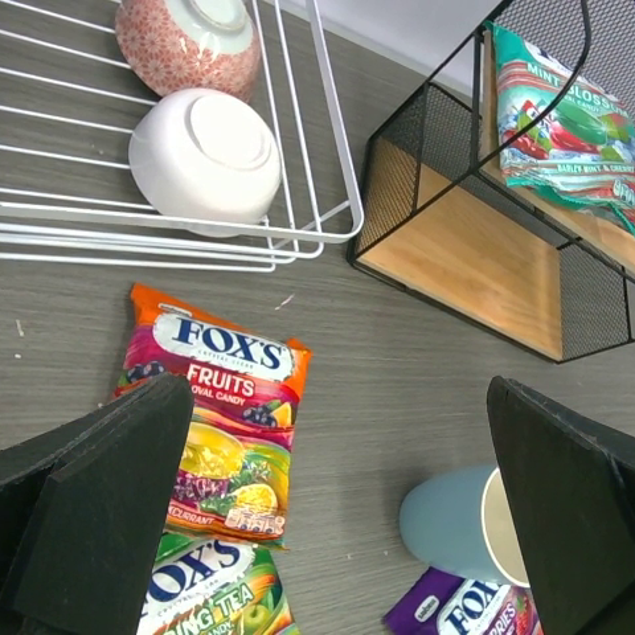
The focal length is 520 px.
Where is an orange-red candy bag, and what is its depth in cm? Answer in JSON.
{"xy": [246, 377], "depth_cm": 34.5}
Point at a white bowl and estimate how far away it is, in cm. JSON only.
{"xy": [205, 155], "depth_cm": 33.6}
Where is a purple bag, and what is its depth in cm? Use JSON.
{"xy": [446, 605], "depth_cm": 39.7}
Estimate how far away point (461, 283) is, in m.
0.529
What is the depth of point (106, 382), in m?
0.331
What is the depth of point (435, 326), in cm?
51.3
